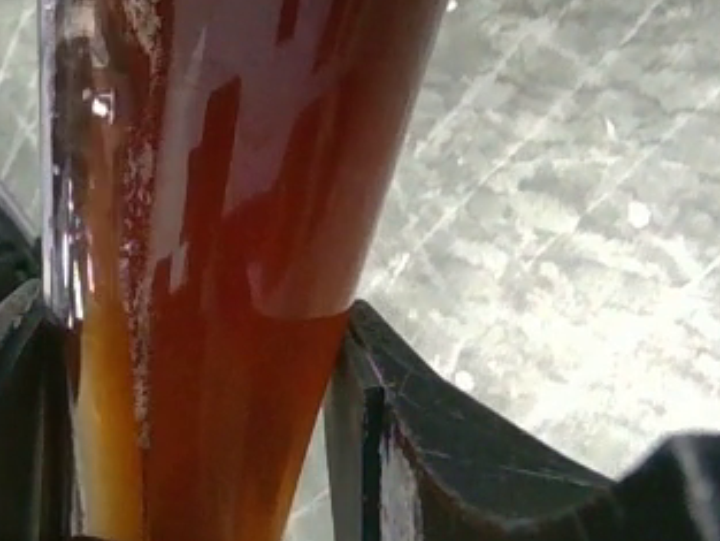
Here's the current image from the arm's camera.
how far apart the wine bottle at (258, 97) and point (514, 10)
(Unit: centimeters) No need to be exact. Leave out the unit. 28
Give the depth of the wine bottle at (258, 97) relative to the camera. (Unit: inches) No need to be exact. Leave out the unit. 4
